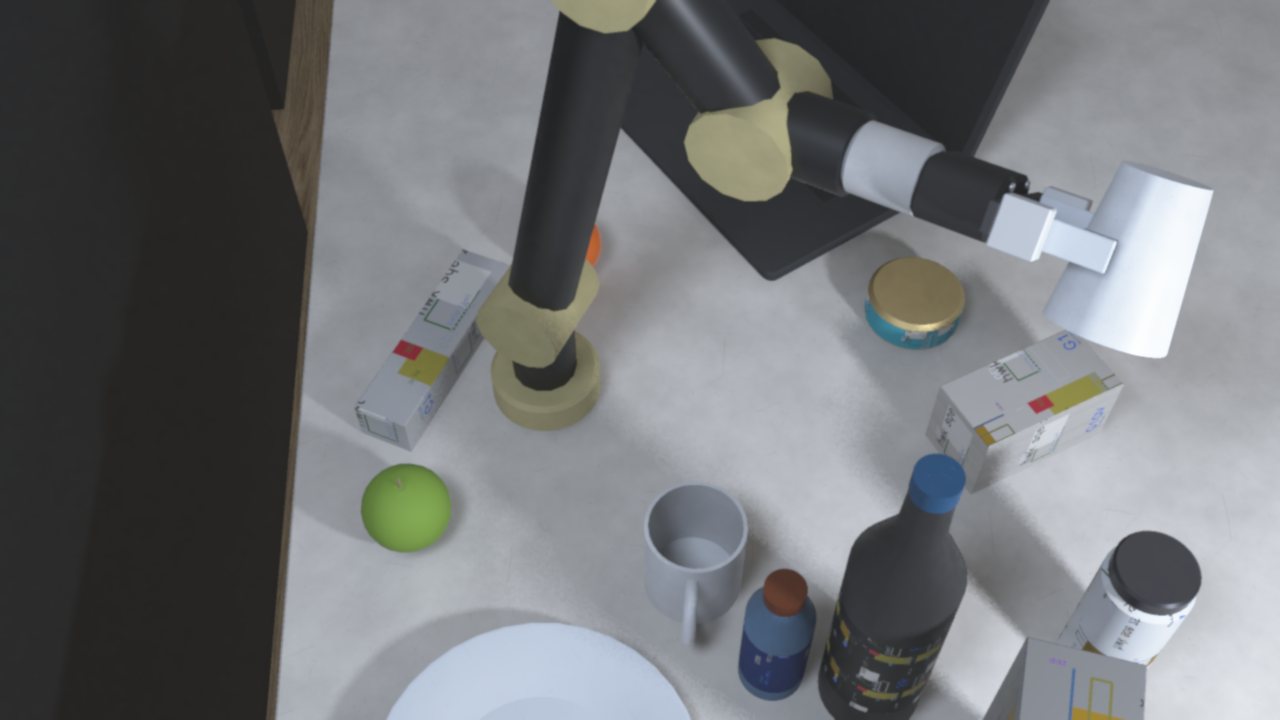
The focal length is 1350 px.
I want to know how far the cup at pixel 1137,264 is from the bottle at pixel 896,601. (Unit: inches) A rough figure will do. Tell me briefly.
Answer:
It's about 10 inches.
How far is the cup at pixel 1137,264 from where the picture was taken, in inches? A rough figure will do. Tell me briefly.
Answer:
I'd estimate 29 inches.
What distance separates the spot at 696,521 from the camera, in inches? A rough figure will do. Tell me briefly.
Answer:
The camera is 42 inches from the spot at 696,521.
Am I right that the bottle at pixel 896,601 is closer to the camera than the box at pixel 1023,408, or not? Write 1 for yes and 0 for no.
Answer:
1
